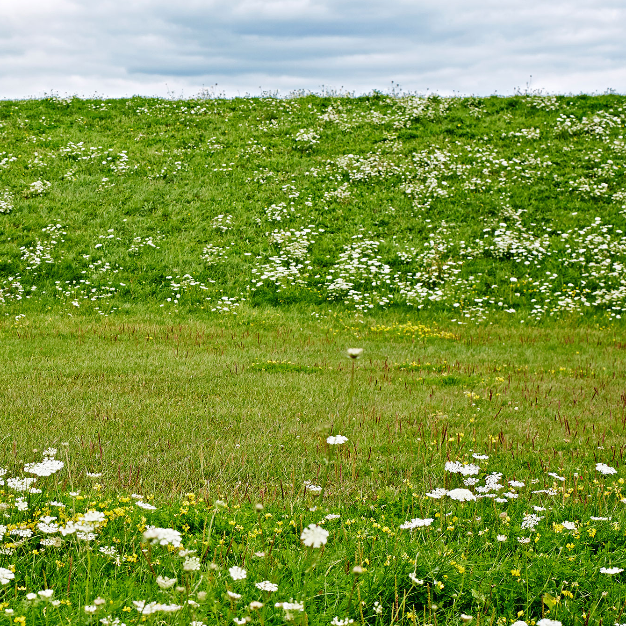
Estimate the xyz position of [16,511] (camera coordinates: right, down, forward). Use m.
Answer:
(-2.09, 1.39, 4.10)

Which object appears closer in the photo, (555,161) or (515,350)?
(515,350)

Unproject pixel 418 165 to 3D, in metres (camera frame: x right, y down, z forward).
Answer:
(4.42, -6.16, 24.01)

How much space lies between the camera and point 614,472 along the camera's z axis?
533 centimetres

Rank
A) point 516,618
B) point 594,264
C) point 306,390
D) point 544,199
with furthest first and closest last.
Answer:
point 544,199 → point 594,264 → point 306,390 → point 516,618

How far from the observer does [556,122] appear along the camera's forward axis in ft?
87.4

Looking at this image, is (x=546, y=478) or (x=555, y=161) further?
(x=555, y=161)

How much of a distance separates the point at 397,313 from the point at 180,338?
616 centimetres

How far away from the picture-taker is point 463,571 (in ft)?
11.7

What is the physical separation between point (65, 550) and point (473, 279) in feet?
51.6

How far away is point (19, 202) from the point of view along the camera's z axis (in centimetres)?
2089

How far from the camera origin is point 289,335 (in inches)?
548

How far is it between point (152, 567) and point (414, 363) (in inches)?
333

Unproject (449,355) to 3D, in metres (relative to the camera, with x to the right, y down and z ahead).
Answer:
(2.97, 0.91, 12.54)

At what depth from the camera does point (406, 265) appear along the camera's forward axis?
18459mm

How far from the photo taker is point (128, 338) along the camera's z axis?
42.0ft

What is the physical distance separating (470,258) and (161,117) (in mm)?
17523

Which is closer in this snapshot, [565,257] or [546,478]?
[546,478]

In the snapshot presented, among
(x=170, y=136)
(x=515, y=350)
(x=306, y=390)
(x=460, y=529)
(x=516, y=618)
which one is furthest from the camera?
(x=170, y=136)

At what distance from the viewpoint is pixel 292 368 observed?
10580 mm

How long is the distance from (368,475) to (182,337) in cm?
797

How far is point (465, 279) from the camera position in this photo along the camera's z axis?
1784 cm

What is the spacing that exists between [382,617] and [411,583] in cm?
34
